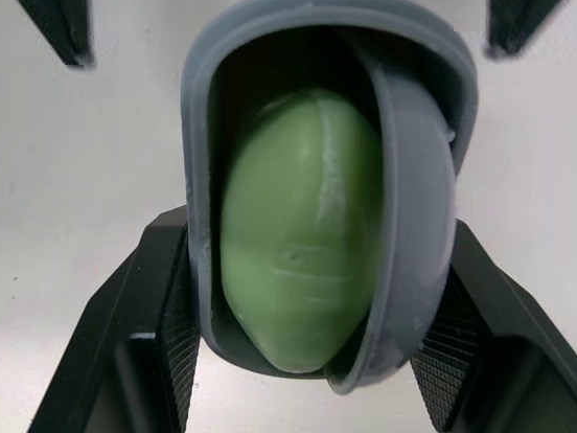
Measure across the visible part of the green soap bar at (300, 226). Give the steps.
Physical span: about 4.3 cm
Edge pixels: (288, 370), (312, 95)
Span in pixels = sqrt((312 - 288)^2 + (370 - 95)^2) = 276 px
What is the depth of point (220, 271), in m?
0.068
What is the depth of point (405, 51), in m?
0.061
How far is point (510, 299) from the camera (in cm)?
6.1
